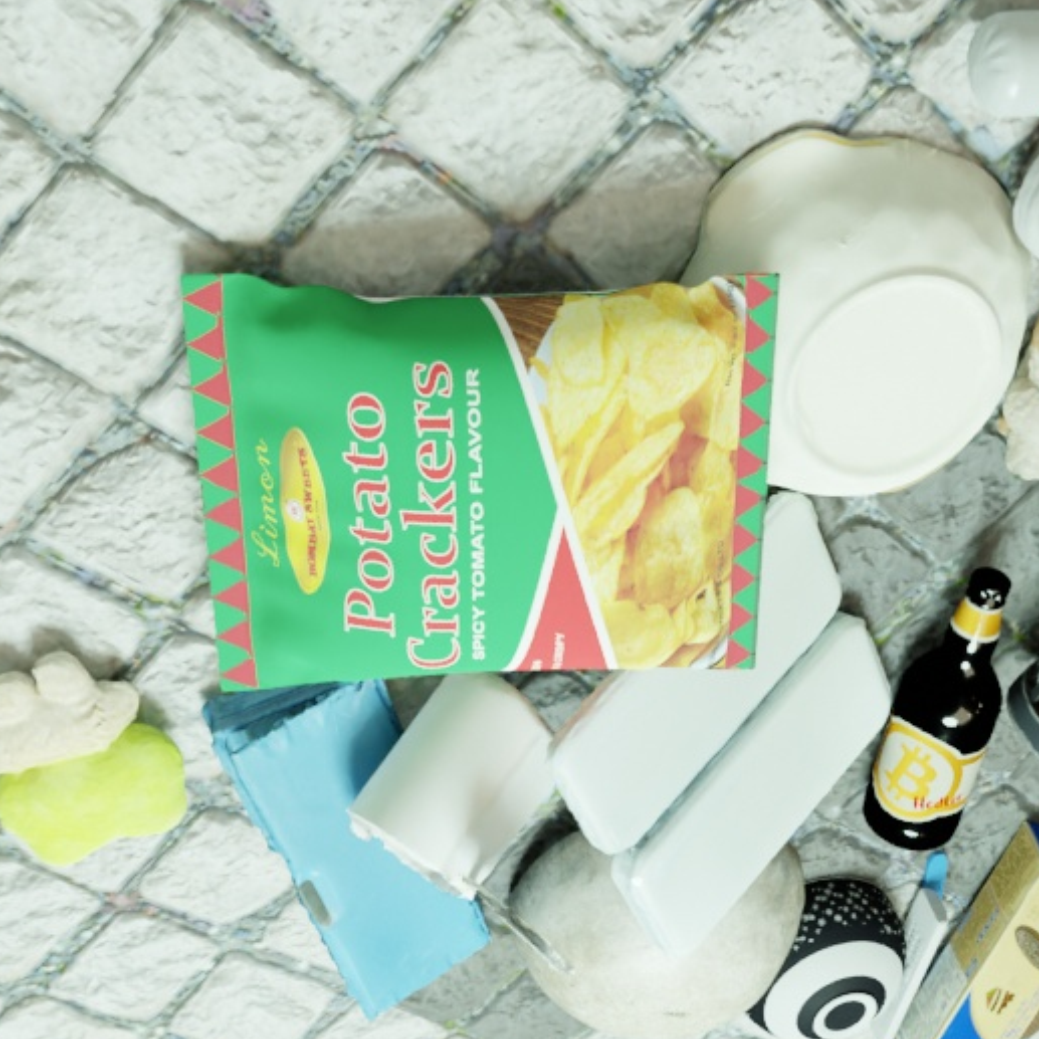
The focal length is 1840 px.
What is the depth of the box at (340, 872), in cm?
98.6
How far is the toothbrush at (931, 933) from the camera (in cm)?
124.3
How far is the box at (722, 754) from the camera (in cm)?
97.4
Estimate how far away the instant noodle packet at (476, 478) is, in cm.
83.0
